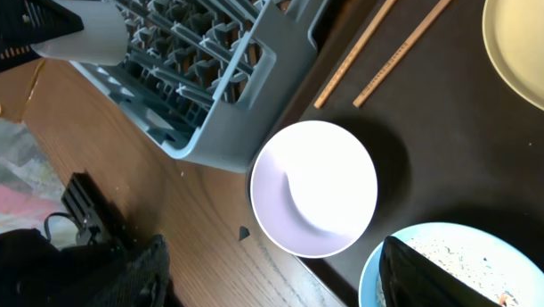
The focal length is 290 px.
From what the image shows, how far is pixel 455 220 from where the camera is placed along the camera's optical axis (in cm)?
23.7

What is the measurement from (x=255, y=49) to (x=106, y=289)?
249 mm

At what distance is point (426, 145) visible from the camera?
25.5 centimetres

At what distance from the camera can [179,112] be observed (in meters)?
0.399

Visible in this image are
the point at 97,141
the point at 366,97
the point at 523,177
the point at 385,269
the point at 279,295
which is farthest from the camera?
the point at 97,141

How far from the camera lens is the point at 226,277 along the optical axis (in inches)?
13.52

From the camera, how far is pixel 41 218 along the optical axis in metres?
0.875

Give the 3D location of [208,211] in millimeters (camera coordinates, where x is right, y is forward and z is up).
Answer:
(-81, 371, -75)

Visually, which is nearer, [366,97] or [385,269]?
[385,269]

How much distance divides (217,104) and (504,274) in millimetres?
259

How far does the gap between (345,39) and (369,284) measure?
0.779ft

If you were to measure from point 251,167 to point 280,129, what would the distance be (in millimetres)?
55

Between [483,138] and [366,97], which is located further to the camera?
[366,97]

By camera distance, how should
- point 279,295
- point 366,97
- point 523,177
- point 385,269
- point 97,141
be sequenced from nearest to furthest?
point 385,269 < point 523,177 < point 366,97 < point 279,295 < point 97,141

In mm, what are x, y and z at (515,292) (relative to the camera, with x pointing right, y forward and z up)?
(174, 205, -99)

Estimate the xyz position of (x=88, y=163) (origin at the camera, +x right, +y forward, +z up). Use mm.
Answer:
(-342, 533, -19)

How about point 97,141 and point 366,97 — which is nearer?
point 366,97

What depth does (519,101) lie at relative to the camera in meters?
0.226

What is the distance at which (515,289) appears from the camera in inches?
8.06

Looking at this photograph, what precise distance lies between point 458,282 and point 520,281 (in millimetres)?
195

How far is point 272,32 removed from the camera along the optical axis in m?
0.261

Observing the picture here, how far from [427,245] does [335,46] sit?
0.212 metres

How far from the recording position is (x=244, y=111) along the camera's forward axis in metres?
0.286
